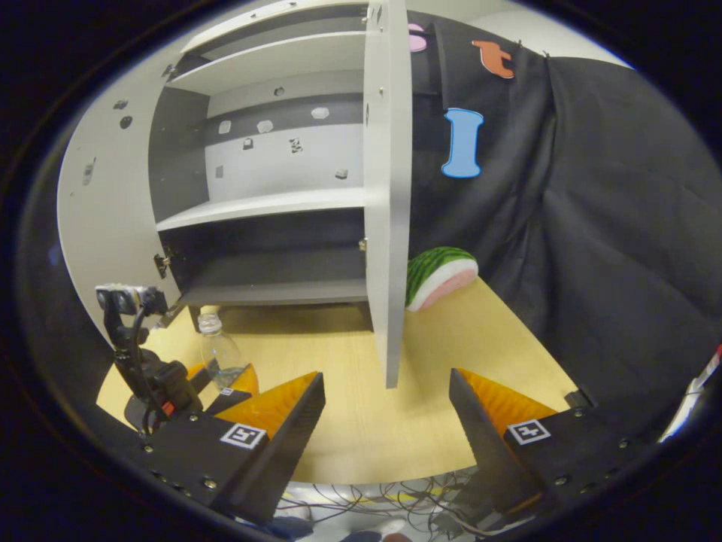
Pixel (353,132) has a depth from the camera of 567 millimetres.
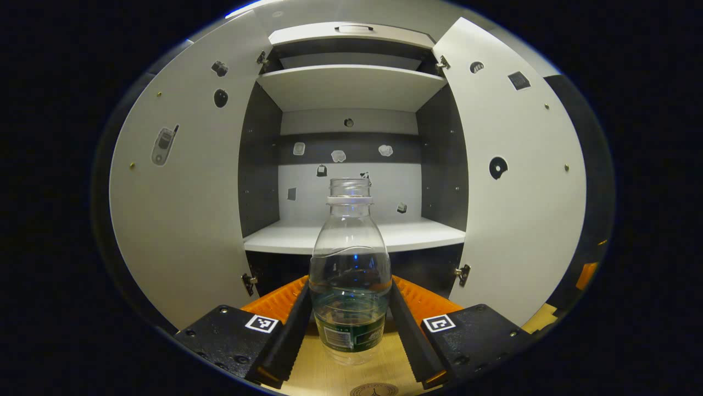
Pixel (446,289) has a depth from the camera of 349 millimetres.
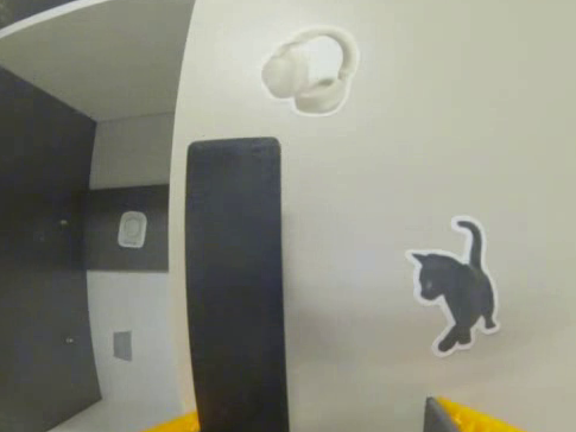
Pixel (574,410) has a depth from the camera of 122 millimetres.
